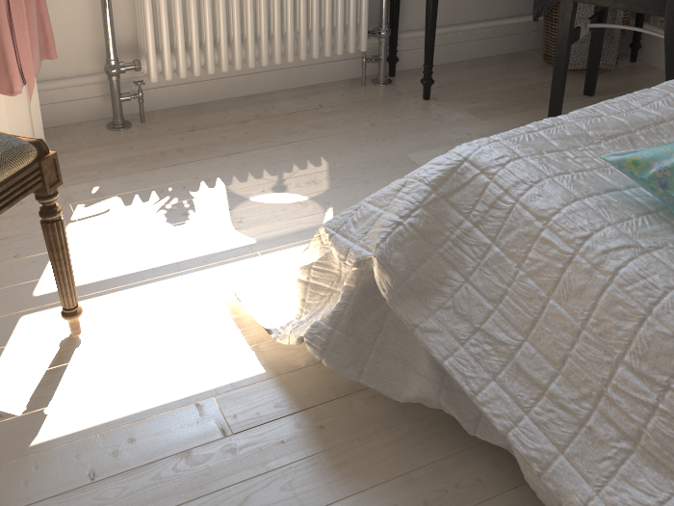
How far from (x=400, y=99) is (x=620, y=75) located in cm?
94

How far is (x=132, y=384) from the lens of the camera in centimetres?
175

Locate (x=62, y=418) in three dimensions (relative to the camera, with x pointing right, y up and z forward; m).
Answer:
(-0.51, -0.30, 1.67)

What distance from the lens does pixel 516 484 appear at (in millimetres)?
1538

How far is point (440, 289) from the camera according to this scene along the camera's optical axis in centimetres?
149

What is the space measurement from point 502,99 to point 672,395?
2.05 metres

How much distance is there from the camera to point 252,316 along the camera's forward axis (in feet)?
6.06

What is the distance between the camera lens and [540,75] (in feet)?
10.7

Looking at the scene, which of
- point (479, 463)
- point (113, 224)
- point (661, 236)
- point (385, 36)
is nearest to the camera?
point (661, 236)

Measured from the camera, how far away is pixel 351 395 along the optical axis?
5.66 feet

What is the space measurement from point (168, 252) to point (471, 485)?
0.99m

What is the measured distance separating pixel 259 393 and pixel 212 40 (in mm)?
1398

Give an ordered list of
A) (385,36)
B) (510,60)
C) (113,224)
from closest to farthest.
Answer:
(113,224)
(385,36)
(510,60)

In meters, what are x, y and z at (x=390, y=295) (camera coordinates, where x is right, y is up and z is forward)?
(0.09, -0.07, 1.51)

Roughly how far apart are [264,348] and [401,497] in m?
0.47

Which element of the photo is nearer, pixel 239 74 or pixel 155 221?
pixel 155 221

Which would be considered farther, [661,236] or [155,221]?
[155,221]

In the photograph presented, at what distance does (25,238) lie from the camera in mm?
2211

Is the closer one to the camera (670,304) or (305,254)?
(670,304)

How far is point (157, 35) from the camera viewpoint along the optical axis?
2.71 metres

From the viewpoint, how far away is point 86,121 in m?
2.83

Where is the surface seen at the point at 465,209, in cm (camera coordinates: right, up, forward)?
(23, 8, 151)

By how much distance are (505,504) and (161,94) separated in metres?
1.91
